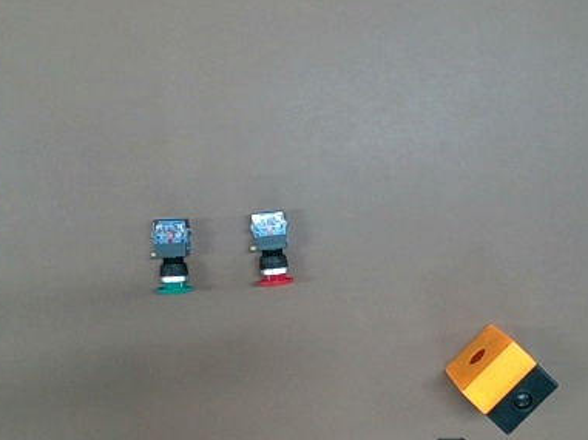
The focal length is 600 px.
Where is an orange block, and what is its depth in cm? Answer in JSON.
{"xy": [491, 366], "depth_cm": 57.6}
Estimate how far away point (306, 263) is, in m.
0.642
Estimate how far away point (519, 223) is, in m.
0.636
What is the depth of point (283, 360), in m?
0.652
